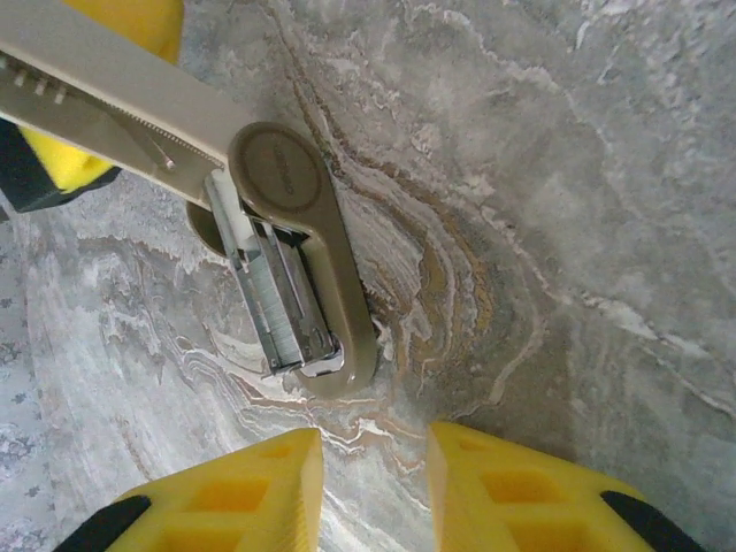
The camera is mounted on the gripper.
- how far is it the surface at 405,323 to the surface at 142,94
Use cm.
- around 7.0 centimeters
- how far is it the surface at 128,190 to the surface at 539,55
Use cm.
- around 20.5 centimeters
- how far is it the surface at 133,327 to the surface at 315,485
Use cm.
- around 18.8 centimeters
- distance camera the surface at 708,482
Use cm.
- around 6.3 centimeters
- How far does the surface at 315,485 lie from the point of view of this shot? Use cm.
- around 8.5 centimeters
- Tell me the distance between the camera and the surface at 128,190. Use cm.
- around 21.7 centimeters
